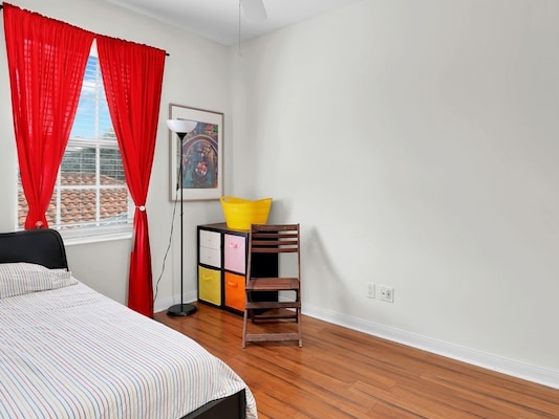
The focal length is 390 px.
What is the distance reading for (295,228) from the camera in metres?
3.33

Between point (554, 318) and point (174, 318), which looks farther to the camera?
point (174, 318)

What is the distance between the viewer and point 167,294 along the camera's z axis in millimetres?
3718

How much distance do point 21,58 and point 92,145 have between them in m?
0.77

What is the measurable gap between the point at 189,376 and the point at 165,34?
3129 millimetres

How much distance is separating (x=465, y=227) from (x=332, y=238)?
1.10 m

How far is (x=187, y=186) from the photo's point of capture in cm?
377

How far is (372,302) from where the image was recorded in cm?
313

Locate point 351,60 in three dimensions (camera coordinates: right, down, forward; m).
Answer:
(0.60, -1.23, 3.16)

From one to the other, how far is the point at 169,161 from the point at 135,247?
86 centimetres

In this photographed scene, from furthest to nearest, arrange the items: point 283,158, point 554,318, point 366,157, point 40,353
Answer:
point 283,158 → point 366,157 → point 554,318 → point 40,353

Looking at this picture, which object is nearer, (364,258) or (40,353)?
(40,353)

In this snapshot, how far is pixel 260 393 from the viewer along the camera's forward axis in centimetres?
227

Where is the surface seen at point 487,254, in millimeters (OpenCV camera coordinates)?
(1382, 296, 2556)

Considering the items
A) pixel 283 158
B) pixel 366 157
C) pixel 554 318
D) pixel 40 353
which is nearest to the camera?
pixel 40 353

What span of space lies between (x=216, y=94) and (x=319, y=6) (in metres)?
1.37

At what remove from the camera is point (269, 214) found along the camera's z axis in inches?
151

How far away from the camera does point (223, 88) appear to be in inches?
161

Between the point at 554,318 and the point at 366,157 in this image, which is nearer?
the point at 554,318

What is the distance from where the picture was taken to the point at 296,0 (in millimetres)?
3102

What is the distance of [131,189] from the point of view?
3.28 meters

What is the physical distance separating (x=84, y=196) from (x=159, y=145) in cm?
80

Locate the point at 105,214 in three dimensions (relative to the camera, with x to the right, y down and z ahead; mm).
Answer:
(-1465, 39, 3271)
